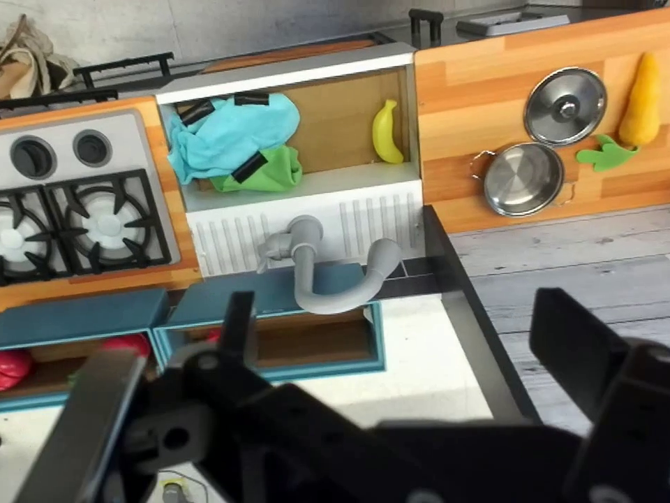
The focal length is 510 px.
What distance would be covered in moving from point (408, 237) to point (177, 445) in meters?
0.627

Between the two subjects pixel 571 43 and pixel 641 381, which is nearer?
pixel 641 381

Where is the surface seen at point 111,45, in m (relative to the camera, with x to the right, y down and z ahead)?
(-0.541, -0.499, 1.214)

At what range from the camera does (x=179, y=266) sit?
0.750 metres

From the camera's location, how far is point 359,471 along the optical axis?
0.074m

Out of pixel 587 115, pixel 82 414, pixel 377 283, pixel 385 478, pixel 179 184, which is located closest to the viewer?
pixel 385 478

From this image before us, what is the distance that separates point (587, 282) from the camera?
1.980 ft

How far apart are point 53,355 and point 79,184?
274 millimetres

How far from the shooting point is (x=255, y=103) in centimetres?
70.5

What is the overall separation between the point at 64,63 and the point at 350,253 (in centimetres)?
93.4

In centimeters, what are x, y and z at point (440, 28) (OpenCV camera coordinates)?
(16.2, -34.5, 80.3)

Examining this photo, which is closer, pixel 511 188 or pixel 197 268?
pixel 511 188

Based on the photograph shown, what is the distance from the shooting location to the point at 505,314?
57.2cm

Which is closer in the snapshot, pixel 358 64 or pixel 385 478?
pixel 385 478

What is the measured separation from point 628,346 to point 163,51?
1.298 metres

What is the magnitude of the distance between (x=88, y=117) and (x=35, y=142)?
0.272 feet

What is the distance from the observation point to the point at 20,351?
28.70 inches

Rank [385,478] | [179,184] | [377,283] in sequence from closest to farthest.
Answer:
1. [385,478]
2. [377,283]
3. [179,184]

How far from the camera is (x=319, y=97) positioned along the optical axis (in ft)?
2.395

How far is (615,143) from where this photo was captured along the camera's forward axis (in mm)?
666

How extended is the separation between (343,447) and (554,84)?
0.654 m

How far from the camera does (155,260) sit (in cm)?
73.7

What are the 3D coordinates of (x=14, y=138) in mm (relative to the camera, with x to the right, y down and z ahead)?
(-422, -149, 655)
